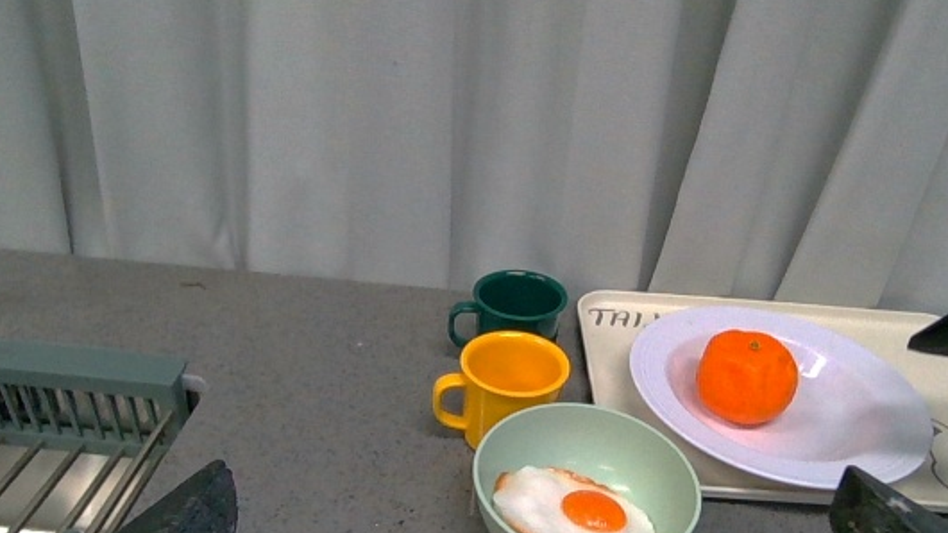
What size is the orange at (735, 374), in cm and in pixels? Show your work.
Physical span ≈ 7.2 cm
Edges: (698, 365), (795, 389)
Apparent span = sqrt((795 - 698)^2 + (389 - 365)^2) = 100 px
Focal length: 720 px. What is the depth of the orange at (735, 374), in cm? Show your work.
Distance from the camera = focal length * physical span / apparent span = 720 * 7.2 / 100 = 51.8 cm
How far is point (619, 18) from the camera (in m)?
0.563
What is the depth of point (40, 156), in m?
0.690
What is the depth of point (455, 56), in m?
0.601
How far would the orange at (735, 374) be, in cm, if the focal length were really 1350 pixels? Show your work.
Distance from the camera = focal length * physical span / apparent span = 1350 * 7.2 / 100 = 97.2 cm
